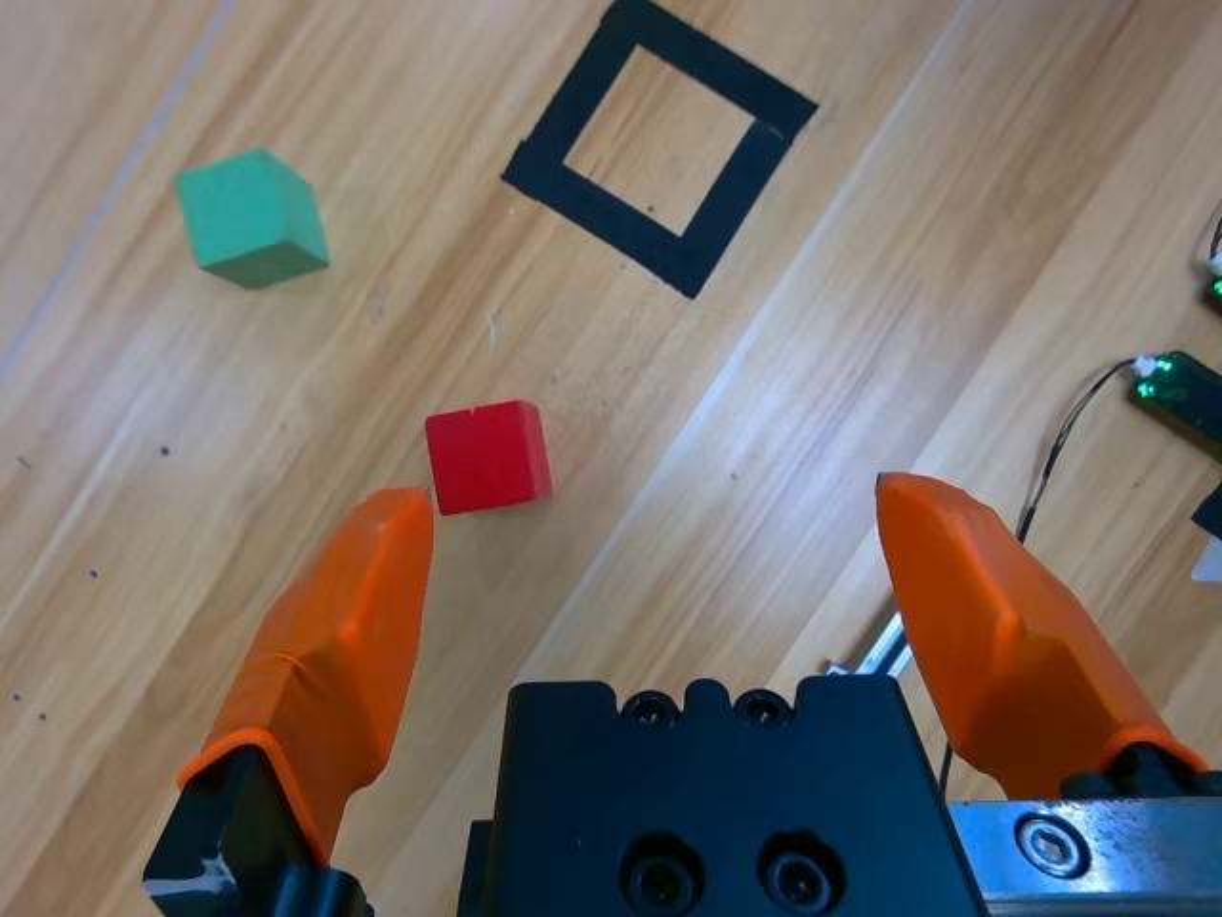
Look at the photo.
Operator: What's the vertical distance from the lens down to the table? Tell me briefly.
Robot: It's 33.0cm up.
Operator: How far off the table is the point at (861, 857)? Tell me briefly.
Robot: Its height is 26.6cm.
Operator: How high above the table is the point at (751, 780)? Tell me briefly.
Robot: Its height is 26.0cm.
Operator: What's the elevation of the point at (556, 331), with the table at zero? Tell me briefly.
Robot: Its height is 0.0cm.
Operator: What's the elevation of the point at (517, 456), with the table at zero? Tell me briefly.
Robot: Its height is 3.8cm.
